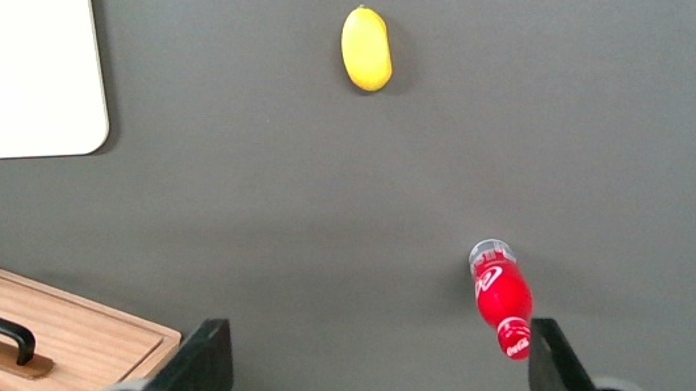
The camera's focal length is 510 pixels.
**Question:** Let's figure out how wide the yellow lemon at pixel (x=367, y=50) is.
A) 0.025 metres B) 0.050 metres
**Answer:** B) 0.050 metres

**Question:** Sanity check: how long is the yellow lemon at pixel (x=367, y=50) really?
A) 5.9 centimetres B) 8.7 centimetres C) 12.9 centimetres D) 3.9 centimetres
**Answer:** B) 8.7 centimetres

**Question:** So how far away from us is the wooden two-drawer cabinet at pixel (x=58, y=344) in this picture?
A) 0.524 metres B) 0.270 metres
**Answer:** A) 0.524 metres

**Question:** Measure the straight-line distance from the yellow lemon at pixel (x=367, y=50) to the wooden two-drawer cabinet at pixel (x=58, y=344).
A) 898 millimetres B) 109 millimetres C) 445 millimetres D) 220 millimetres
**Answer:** C) 445 millimetres

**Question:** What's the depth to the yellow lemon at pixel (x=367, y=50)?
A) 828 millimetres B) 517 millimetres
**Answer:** B) 517 millimetres

